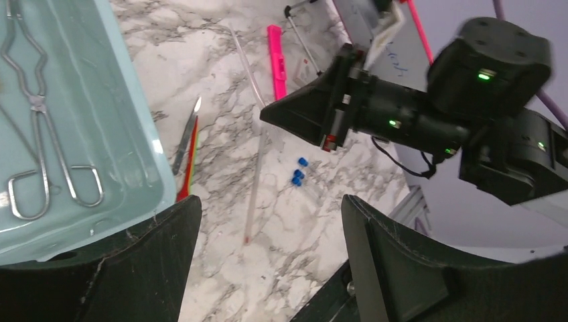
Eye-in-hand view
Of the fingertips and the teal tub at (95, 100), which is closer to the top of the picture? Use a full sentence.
The teal tub at (95, 100) is nearer the top of the picture than the fingertips.
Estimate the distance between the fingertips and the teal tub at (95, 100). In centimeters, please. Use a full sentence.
Right now, the teal tub is 30.8 cm from the gripper tips.
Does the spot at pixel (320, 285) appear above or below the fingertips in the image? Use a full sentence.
In the image, the spot at pixel (320, 285) is below the fingertips.
